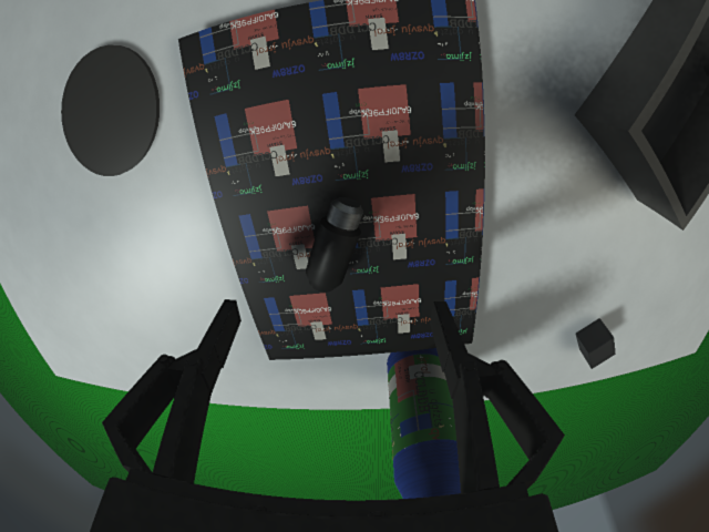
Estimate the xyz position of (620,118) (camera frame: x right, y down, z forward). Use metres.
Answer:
(0.136, -0.076, 0.122)

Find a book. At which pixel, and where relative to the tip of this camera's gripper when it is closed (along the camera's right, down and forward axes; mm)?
(356,137), offset (12, -89, -10)

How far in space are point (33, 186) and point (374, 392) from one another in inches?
13.80

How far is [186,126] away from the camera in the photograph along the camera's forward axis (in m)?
0.170

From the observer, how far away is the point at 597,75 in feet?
0.475

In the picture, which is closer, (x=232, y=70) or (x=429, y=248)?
(x=232, y=70)

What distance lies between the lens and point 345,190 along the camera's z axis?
176 millimetres

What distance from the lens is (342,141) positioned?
0.163m

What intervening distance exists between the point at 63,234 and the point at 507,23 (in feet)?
1.149

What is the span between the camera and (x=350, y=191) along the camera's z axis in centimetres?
17.7

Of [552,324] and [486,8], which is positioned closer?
[486,8]

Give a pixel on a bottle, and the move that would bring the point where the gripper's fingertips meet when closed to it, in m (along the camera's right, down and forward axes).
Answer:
(422, 426), offset (0.052, 0.073, 0.013)

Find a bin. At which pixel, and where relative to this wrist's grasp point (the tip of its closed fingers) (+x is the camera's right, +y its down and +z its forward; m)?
(672, 120), offset (0.239, -0.128, -0.025)

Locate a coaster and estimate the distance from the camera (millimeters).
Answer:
(110, 110), 157 millimeters

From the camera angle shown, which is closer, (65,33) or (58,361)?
(65,33)

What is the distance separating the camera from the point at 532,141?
17.1cm

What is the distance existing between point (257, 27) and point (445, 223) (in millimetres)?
146

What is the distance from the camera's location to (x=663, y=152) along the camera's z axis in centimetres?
16.0

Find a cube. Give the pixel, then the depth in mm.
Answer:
(596, 343), 226 mm

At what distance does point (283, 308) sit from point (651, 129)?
288 mm

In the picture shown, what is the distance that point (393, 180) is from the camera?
0.568 feet

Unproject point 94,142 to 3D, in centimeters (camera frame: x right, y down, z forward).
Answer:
(-17.3, -8.2, 16.7)
